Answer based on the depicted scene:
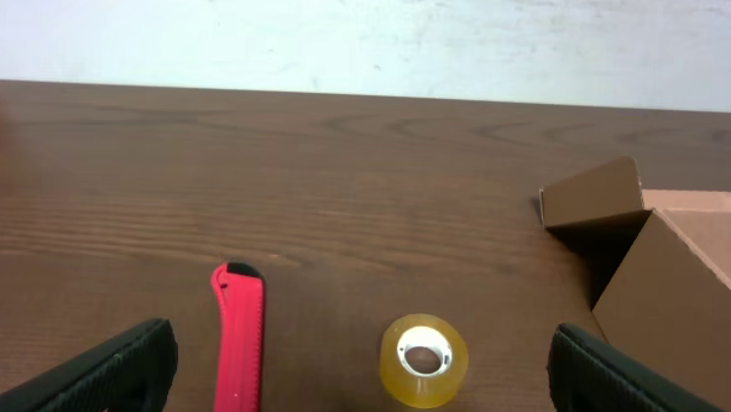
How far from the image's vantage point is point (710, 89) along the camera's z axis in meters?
0.587

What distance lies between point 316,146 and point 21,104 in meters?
0.411

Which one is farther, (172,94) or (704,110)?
(704,110)

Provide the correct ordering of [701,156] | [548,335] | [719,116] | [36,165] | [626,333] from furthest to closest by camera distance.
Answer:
[719,116] > [701,156] > [36,165] > [548,335] > [626,333]

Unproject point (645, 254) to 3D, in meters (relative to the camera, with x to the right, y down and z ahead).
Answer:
(0.172, 0.030, 0.248)

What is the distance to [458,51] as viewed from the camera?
548mm

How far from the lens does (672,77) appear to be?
22.54 inches

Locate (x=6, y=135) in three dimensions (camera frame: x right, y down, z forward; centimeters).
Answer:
(-42.2, -8.3, 46.0)

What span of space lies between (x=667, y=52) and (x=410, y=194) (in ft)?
1.456

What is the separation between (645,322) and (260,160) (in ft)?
1.214

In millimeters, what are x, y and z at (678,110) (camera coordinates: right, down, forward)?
(477, -145, 611)

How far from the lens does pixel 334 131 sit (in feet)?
1.656

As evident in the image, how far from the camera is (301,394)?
24.4cm

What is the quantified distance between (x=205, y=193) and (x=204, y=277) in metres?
0.112

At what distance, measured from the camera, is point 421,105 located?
577mm

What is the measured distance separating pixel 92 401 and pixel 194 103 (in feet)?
1.790

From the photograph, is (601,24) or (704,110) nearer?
(601,24)

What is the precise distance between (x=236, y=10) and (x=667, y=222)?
51.8 cm

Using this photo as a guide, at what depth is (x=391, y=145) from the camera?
48.4 centimetres

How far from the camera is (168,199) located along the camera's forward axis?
38.2 cm

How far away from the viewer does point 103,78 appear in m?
0.577

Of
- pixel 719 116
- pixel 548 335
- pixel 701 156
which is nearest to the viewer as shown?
pixel 548 335
